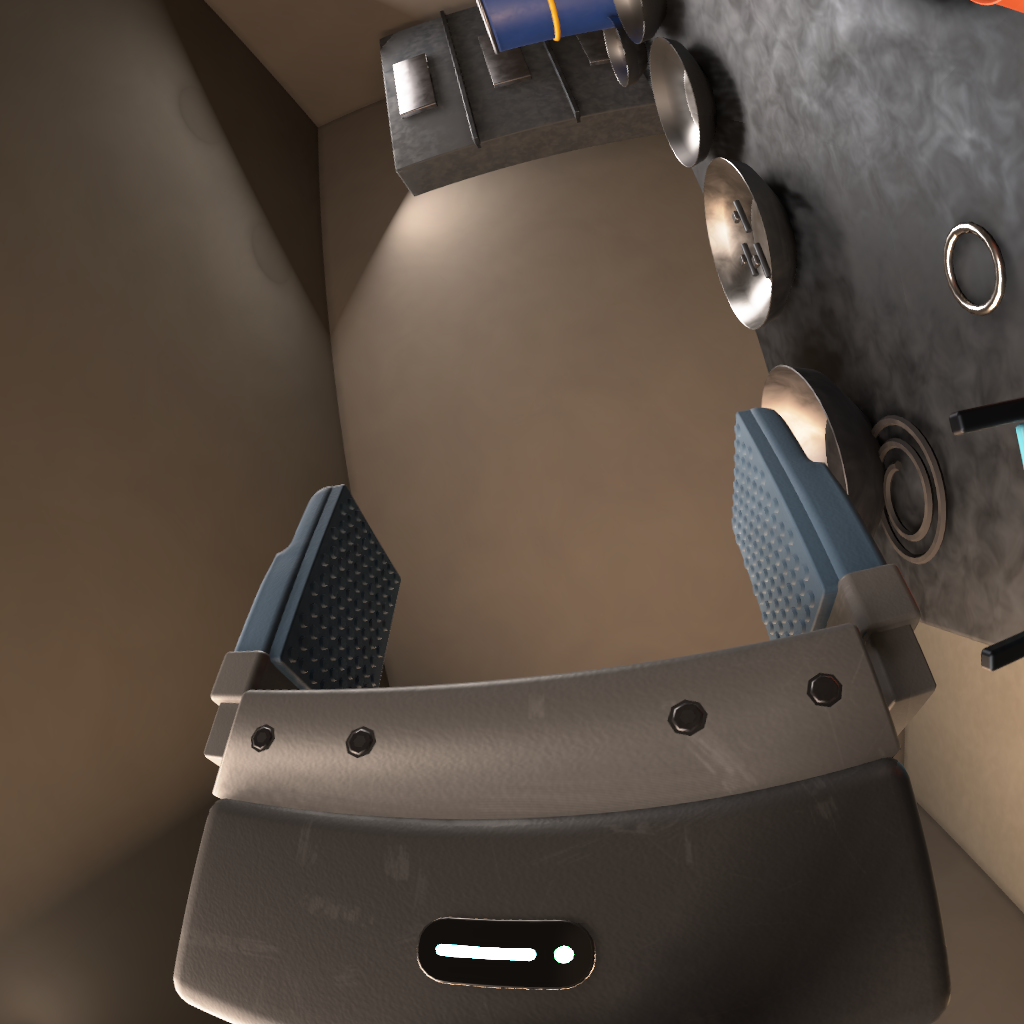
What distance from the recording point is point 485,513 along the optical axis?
2437 mm

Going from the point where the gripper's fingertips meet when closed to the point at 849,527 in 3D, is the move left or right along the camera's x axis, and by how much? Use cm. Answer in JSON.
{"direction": "right", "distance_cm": 4.9}

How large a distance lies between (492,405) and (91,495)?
1762 mm

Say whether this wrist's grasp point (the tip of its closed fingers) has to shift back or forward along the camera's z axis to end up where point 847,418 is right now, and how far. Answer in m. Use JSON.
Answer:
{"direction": "forward", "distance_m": 0.592}

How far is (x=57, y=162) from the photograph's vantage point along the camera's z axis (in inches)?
35.50

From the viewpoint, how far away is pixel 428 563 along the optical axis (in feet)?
8.168

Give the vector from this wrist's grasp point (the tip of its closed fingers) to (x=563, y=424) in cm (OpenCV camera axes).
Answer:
(22.6, -39.8, 224.1)

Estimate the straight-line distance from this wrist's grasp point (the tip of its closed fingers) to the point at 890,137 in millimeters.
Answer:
768

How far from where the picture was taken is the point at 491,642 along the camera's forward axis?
241.6 centimetres

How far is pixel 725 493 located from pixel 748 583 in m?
0.418

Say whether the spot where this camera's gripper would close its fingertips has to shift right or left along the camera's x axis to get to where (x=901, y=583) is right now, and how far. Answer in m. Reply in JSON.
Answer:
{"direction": "right", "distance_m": 0.051}

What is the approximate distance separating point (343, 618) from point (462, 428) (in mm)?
2402

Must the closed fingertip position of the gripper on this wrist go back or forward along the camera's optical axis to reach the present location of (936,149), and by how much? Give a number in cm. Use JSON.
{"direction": "forward", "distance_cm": 24.0}

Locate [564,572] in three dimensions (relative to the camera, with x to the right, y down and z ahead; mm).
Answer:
(237, 273, 2355)

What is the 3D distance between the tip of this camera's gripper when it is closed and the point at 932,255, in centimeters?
71.6

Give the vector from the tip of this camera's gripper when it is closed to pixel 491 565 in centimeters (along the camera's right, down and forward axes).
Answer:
(-10.4, 24.9, 229.4)

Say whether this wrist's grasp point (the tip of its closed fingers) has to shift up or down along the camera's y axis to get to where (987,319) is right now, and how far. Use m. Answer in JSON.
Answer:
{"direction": "up", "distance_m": 0.223}

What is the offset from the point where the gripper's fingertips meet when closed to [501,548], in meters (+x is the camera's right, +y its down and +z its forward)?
(-0.057, 0.170, 2.287)

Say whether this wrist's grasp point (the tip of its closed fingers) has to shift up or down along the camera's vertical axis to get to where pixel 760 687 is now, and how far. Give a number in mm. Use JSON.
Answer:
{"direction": "down", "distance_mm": 23}

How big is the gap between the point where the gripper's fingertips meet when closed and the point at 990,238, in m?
0.624
